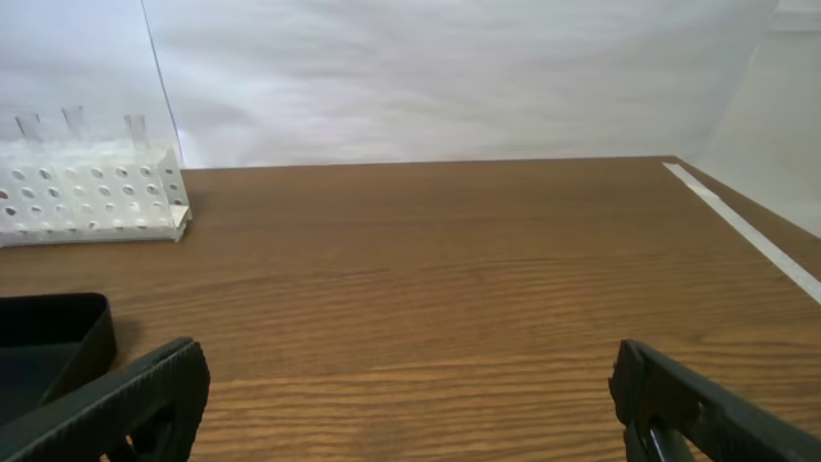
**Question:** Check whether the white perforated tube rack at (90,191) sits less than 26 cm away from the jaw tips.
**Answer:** no

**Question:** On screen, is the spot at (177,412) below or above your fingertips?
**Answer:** below

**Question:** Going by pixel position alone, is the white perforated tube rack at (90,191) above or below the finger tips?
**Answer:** above

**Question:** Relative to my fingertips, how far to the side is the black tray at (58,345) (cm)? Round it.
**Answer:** left by 27

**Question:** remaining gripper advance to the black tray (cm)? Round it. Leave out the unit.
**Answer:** 13

